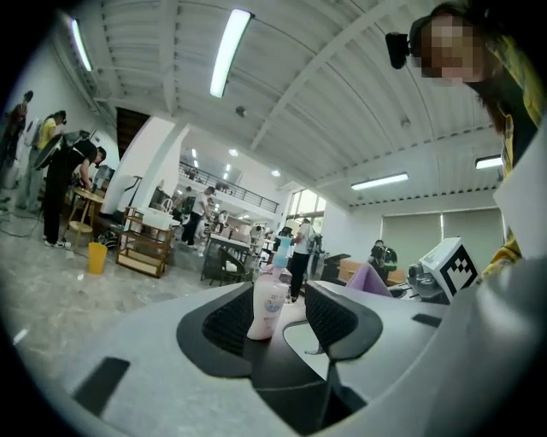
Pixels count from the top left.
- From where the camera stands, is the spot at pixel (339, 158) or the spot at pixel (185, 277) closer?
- The spot at pixel (185, 277)
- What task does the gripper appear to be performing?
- The gripper appears to be grasping or about to grasp a pale pink bottle.
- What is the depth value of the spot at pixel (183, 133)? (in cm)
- 196 cm
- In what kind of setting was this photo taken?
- It was taken in a large indoor workspace with a white, beamed ceiling and long ceiling lights.
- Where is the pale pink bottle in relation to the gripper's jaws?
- Between the two black jaws
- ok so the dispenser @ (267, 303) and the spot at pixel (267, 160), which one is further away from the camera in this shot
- The spot at pixel (267, 160)
